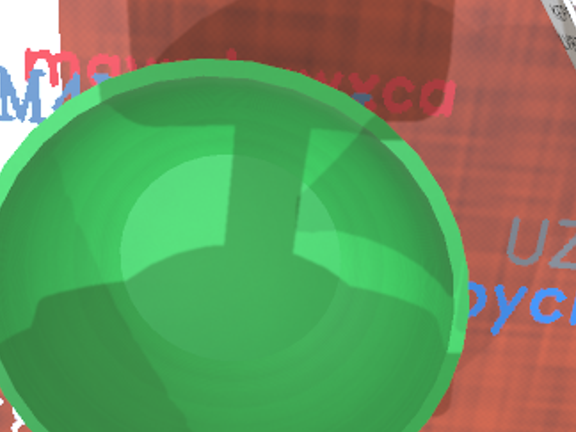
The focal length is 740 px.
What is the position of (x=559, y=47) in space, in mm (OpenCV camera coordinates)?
(59, -36, 167)

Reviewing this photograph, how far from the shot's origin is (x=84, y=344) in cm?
17.3

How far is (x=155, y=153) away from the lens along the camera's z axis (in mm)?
166

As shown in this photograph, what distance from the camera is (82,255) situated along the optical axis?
17.1 cm

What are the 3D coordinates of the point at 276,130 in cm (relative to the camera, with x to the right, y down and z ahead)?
(-0.3, -1.8, 16.2)

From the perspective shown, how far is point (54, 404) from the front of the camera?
16.2 centimetres

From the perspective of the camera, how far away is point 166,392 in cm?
18.0

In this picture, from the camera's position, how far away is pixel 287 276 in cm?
17.8

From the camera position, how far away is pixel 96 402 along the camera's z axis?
17.1cm

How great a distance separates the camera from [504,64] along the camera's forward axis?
16.8 centimetres

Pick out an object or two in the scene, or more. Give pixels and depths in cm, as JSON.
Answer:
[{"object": "bowl", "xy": [219, 287], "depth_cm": 17.9}]
